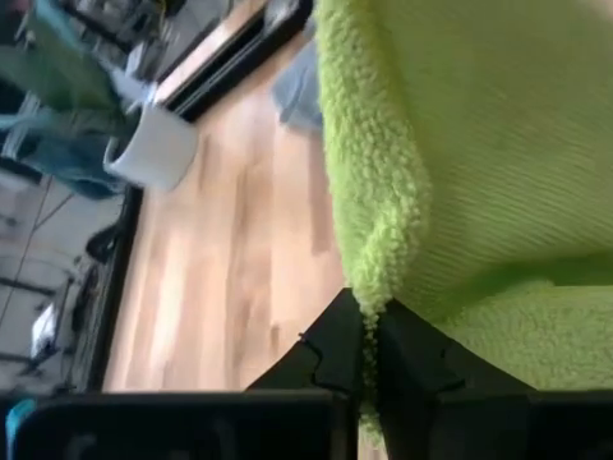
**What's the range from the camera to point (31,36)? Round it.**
Point (31,36) sits about 40 centimeters away.

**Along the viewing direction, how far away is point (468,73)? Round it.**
Somewhere near 11 centimeters.

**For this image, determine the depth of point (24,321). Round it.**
Maybe 315 centimeters.

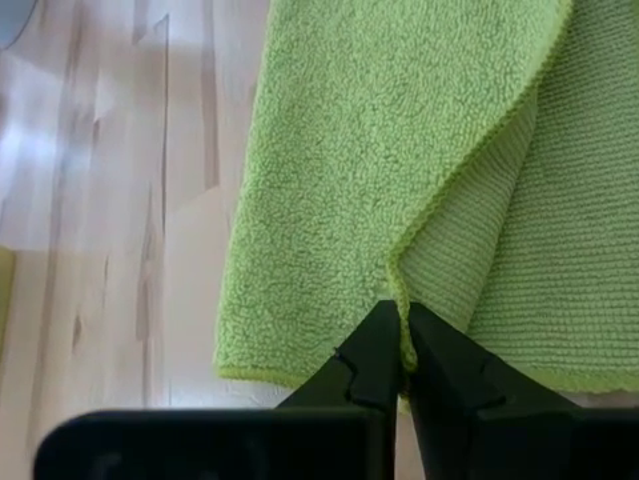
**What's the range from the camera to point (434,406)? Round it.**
Point (434,406) sits about 7 centimeters away.

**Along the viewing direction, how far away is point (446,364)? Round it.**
Somewhere near 7 centimeters.

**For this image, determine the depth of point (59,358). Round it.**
Maybe 29 centimeters.

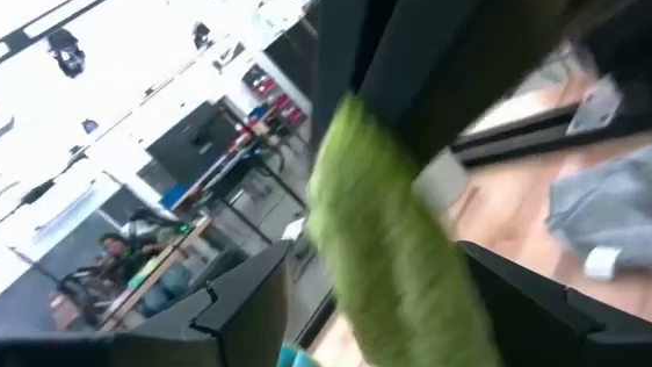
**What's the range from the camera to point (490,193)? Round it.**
Point (490,193) sits about 52 centimeters away.

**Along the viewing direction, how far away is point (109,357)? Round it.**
Somewhere near 4 centimeters.

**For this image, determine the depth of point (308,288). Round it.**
Maybe 272 centimeters.

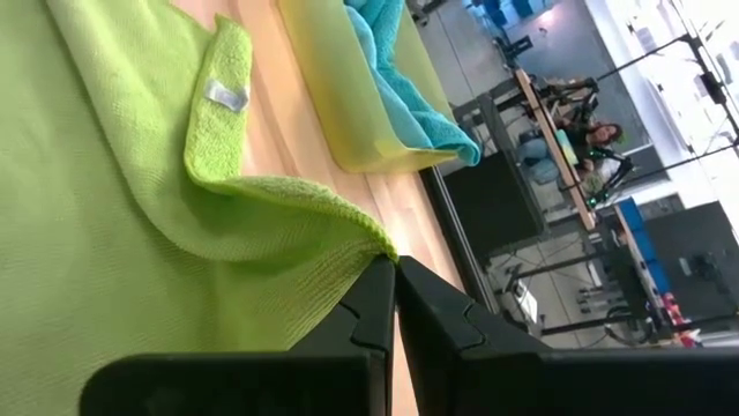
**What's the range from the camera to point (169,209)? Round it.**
Point (169,209) sits about 19 centimeters away.

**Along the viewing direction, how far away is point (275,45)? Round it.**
Somewhere near 34 centimeters.

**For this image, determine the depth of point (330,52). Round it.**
Maybe 34 centimeters.

